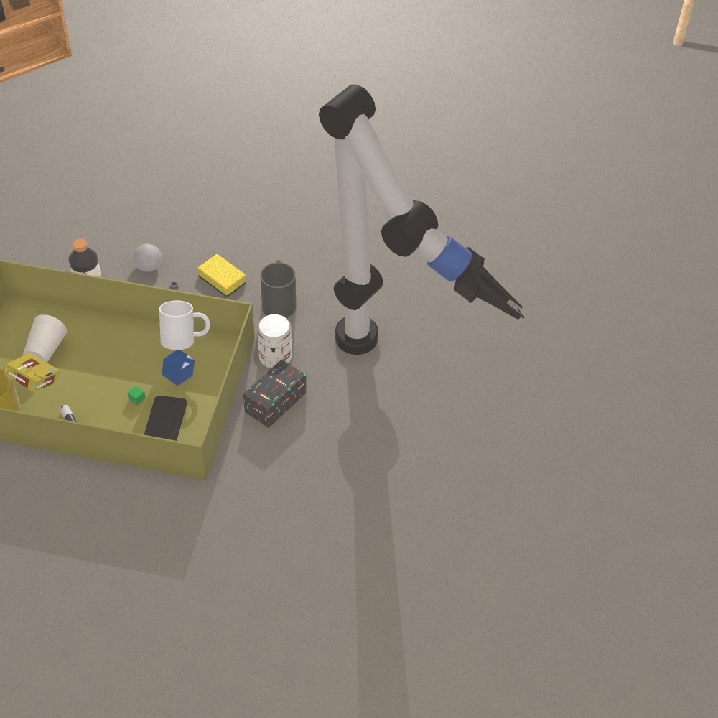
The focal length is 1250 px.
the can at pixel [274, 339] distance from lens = 2.73m
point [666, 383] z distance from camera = 2.82m
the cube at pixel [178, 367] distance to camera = 2.71m
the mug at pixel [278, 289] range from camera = 2.83m
